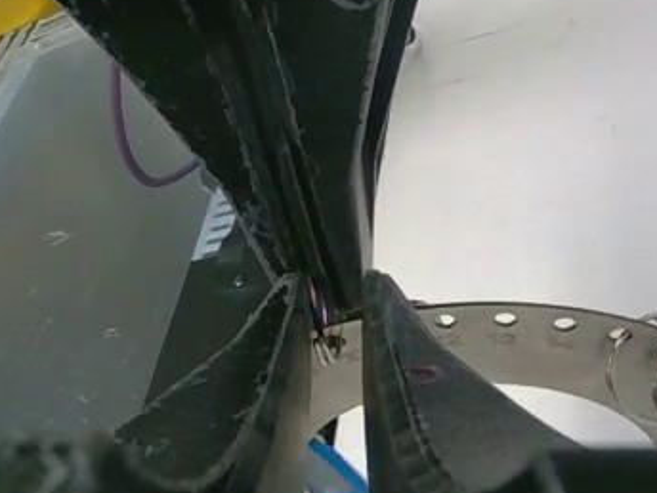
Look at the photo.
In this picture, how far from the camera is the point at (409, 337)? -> 0.110 metres.
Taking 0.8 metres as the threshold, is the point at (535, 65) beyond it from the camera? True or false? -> False.
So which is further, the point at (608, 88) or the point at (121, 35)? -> The point at (608, 88).
